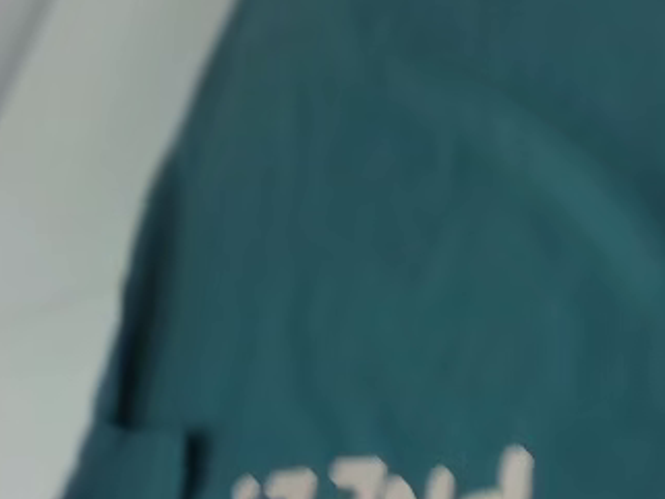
**Say how far pixel (450, 249) is from pixel (560, 439). (in inches) Use a full sentence.**
Between pixel (450, 249) and pixel (560, 439), the distance is 5.0 inches.

**Can you measure pixel (276, 413) to the shirt located at (653, 116)? (in inches) Use a full sentence.**
The shirt located at (653, 116) lies at a distance from pixel (276, 413) of about 8.2 inches.

**Give the depth of pixel (487, 5) relative to the camera. (in inches) Use a full sentence.**
In this image, the depth of pixel (487, 5) is roughly 24.1 inches.

